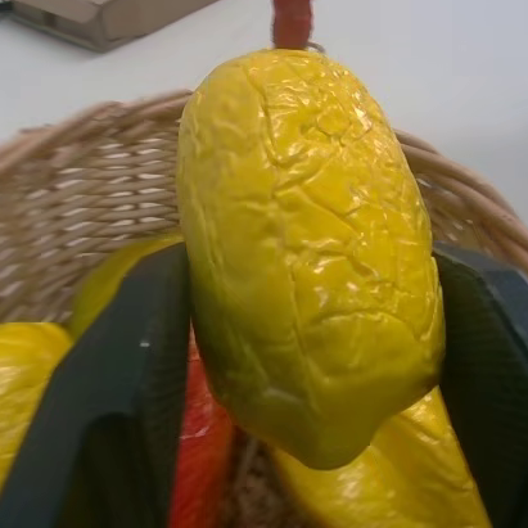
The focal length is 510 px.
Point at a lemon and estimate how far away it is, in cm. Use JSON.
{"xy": [319, 321], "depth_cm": 7.1}
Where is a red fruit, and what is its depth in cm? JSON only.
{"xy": [197, 509], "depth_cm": 14.6}
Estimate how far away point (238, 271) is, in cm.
7.8
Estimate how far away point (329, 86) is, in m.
0.095
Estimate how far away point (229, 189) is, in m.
0.083
